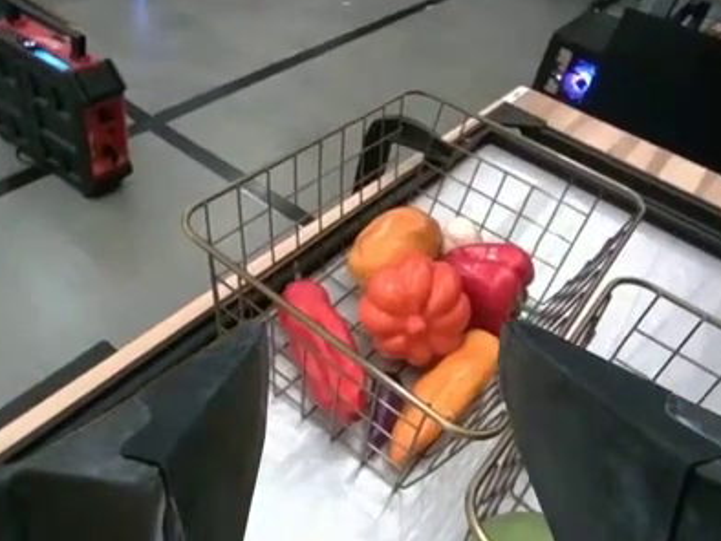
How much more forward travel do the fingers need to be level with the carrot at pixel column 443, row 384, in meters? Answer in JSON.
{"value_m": 0.253}

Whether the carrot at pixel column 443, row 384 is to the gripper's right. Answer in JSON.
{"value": true}

